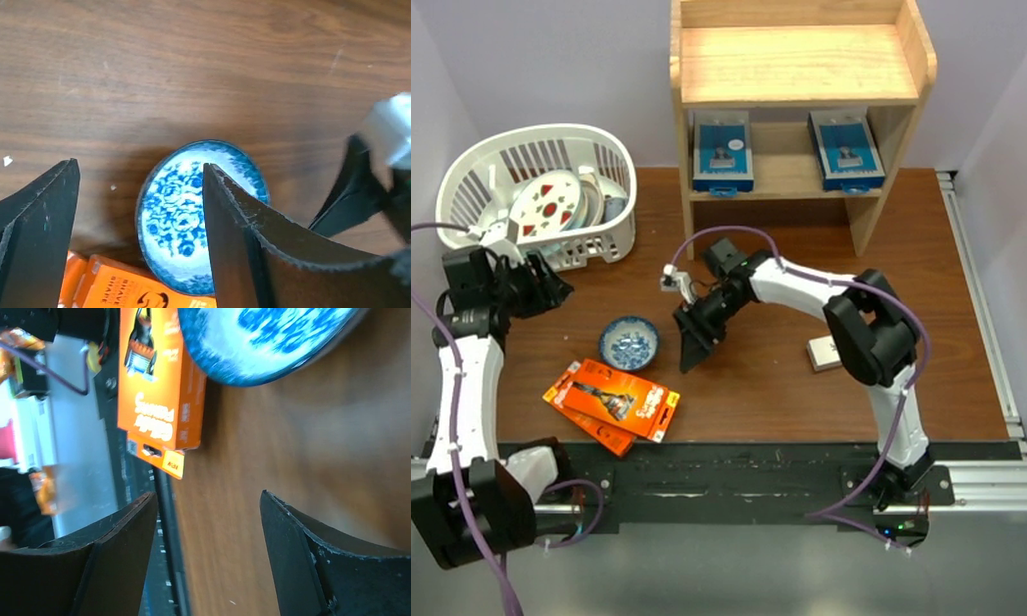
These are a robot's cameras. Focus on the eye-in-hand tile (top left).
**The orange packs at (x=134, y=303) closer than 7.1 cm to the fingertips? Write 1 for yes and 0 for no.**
0

